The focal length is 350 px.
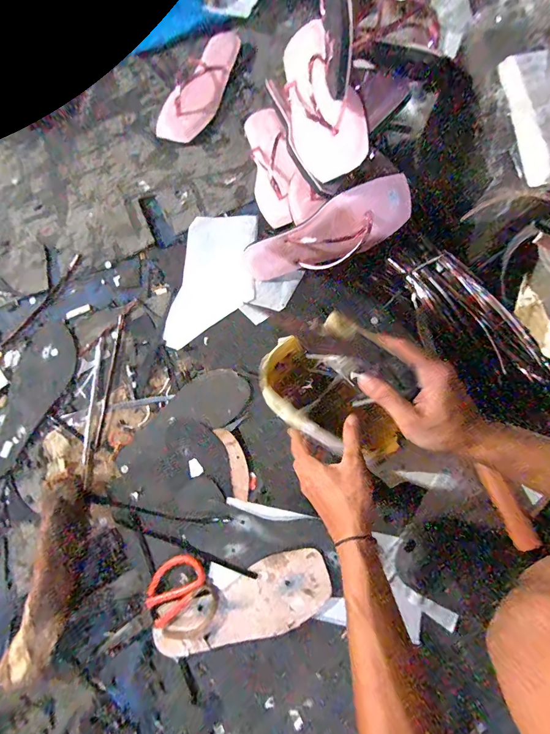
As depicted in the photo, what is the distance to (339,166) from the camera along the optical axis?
0.444m

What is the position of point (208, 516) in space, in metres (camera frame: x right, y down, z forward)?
(-0.094, 0.211, 0.497)

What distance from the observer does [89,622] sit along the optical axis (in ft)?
1.555

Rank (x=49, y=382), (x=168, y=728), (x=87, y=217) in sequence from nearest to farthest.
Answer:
(x=168, y=728) < (x=49, y=382) < (x=87, y=217)

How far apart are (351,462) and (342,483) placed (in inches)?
0.98

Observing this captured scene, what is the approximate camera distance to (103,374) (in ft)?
1.917

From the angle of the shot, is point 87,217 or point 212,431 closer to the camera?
point 212,431

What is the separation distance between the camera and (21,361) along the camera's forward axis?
0.588m

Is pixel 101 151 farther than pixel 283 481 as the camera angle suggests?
Yes

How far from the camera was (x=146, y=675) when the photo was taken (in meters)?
0.479

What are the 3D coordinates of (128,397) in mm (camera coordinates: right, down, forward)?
(-238, 49, 574)

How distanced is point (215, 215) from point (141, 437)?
40.5 centimetres

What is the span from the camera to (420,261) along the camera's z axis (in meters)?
0.514

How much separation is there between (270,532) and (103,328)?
423 millimetres

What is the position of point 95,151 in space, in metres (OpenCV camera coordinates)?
(-0.337, -0.404, 0.661)

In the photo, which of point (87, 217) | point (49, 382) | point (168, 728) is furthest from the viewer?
point (87, 217)

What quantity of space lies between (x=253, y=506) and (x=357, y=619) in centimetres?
22.3

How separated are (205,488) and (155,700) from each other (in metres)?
0.279

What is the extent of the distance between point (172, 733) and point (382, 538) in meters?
0.372

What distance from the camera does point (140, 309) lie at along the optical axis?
0.602m

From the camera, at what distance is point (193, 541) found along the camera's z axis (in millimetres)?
485

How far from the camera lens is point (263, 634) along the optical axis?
45.7 centimetres

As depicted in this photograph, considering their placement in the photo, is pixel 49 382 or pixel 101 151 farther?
pixel 101 151
